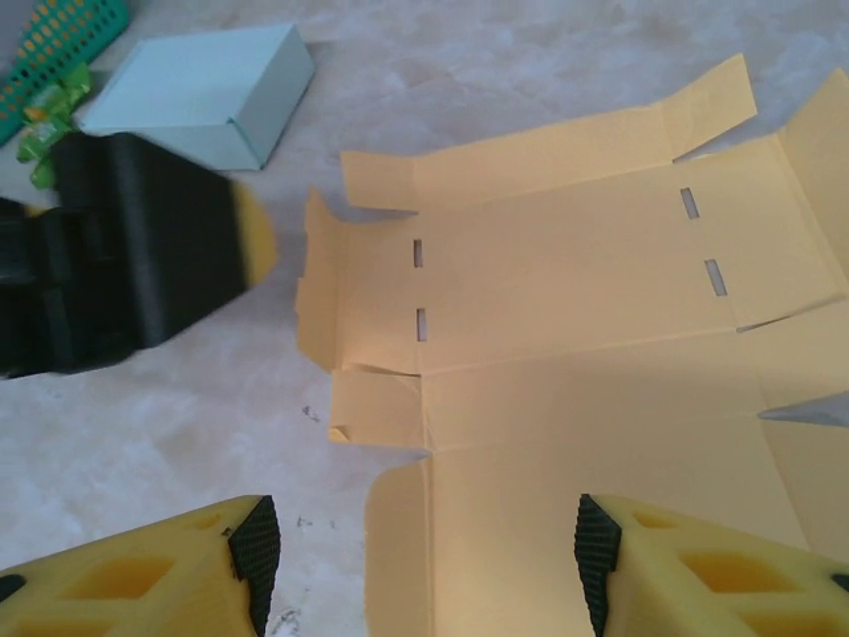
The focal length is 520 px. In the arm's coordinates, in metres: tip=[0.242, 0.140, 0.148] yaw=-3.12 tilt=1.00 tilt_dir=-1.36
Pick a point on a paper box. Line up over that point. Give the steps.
Paper box: pixel (210, 96)
Where the gripper would land: (523, 578)
Error right in the image: about -0.180 m
Error up in the image: about 0.303 m
Image right, in the arm's axes = (cos(yaw), sin(yaw)) = (cos(-3.12), sin(-3.12)) = (-1.000, -0.022)
Image up, in the arm's axes = (-sin(yaw), cos(yaw)) = (0.022, -1.000)
Move = error right * image right + error up * image up = -0.180 * (-1.000, -0.022) + 0.303 * (0.022, -1.000) = (0.187, -0.299) m
New position = tip + move = (0.242, 0.140) + (0.187, -0.299) = (0.429, -0.159) m
Distance to move = sqrt(0.187^2 + (-0.299)^2) = 0.353 m
Already lined up (within 0.02 m)? 0.353 >= 0.02, so no
